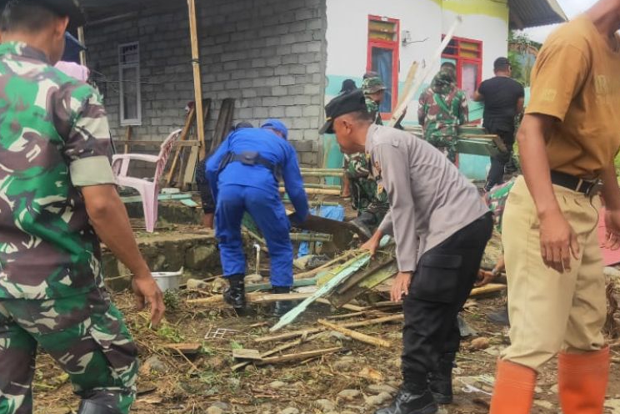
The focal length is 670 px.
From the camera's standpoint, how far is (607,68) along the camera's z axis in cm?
249

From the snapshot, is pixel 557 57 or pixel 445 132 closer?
pixel 557 57

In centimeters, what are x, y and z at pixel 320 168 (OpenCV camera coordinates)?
(17, -62, 1077)

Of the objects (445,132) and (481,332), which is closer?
(481,332)

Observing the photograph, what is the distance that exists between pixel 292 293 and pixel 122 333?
343 centimetres

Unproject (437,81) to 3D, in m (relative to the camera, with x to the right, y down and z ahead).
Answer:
(1.67, -1.65, 8.81)

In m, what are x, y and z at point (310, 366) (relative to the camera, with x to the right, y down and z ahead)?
(0.00, 1.02, 4.28)

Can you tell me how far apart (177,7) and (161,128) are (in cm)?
244

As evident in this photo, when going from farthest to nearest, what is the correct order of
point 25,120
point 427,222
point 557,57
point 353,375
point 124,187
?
1. point 124,187
2. point 353,375
3. point 427,222
4. point 557,57
5. point 25,120

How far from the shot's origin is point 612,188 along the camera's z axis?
291 cm

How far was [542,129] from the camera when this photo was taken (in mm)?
2361

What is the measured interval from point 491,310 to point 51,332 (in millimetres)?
4406

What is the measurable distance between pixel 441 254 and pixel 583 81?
123cm

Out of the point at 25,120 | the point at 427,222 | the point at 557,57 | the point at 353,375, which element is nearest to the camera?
the point at 25,120

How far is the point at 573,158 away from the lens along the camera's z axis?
2.52 meters

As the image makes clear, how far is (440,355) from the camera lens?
12.0 ft

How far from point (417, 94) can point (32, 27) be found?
10.5 meters

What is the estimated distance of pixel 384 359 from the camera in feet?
14.6

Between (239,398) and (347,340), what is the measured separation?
1.25m

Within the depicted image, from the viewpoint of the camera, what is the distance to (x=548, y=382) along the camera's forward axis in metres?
3.93

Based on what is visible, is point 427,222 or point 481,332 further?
point 481,332

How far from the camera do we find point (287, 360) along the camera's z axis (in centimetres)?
433

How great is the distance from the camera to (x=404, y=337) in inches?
136
